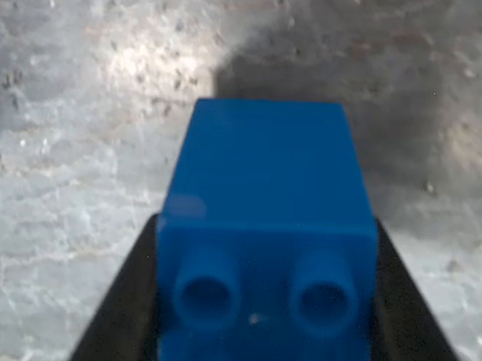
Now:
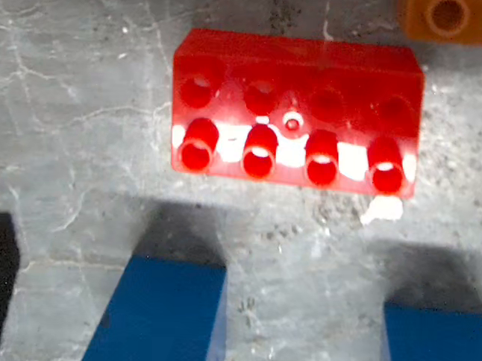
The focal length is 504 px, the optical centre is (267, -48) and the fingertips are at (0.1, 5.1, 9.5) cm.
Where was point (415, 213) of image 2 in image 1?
out of view
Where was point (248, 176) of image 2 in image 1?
out of view
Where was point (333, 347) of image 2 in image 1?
[120, 143]
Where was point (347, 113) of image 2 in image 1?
out of view
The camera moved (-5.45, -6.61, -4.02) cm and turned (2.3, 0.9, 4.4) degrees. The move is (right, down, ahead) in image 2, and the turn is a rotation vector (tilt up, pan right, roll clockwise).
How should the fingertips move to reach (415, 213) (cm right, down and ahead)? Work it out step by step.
In image 1: out of view, so can't triangulate
Depth by eye ≈ 14.9 cm
Right of the camera ≈ 4.4 cm
Down from the camera ≈ 7.2 cm
Offset = (right, down, depth) - fingertips = (4.4, 7.2, 14.9) - (0.1, 5.1, 9.5) = (4.3, 2.1, 5.4) cm
Would the fingertips close on that exact spot? no
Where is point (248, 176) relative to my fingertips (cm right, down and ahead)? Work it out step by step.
In image 1: out of view, so can't triangulate
Depth by eye ≈ 12.9 cm
Right of the camera ≈ -0.5 cm
Down from the camera ≈ 5.3 cm
Offset = (right, down, depth) - fingertips = (-0.5, 5.3, 12.9) - (0.1, 5.1, 9.5) = (-0.6, 0.2, 3.4) cm
Would the fingertips close on that exact spot? no
